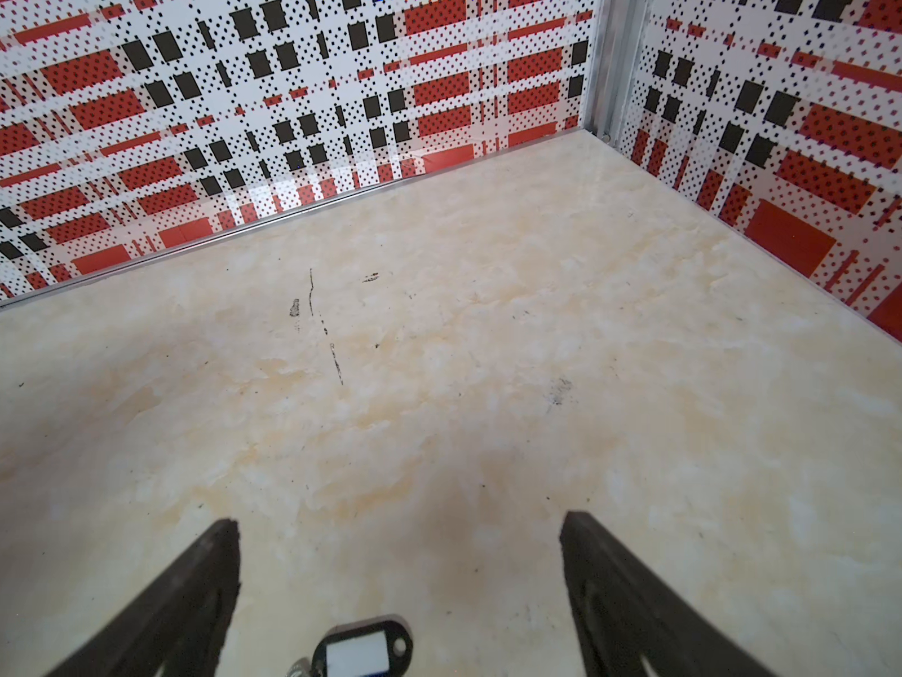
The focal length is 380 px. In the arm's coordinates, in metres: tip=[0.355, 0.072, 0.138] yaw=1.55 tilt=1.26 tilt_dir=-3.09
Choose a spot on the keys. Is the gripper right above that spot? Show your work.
Keys: at (362, 647)
Spot straight below the gripper: (450, 638)
Offset right in the picture ≈ -0.043 m
Offset up in the picture ≈ -0.003 m
Picture right, in the arm's axes = (cos(yaw), sin(yaw)) = (cos(1.55), sin(1.55)) = (0.021, 1.000)
Picture up, in the arm's axes = (-sin(yaw), cos(yaw)) = (-1.000, 0.021)
Move = offset right × picture right + offset up × picture up = -0.043 × (0.021, 1.000) + (-0.003) × (-1.000, 0.021) = (0.002, -0.043) m
New position = tip + move = (0.355, 0.072) + (0.002, -0.043) = (0.357, 0.029) m
Length of the move = √(0.002² + (-0.043)²) = 0.043 m
Lined up (within 0.02 m)? 0.043 ≥ 0.02, so no
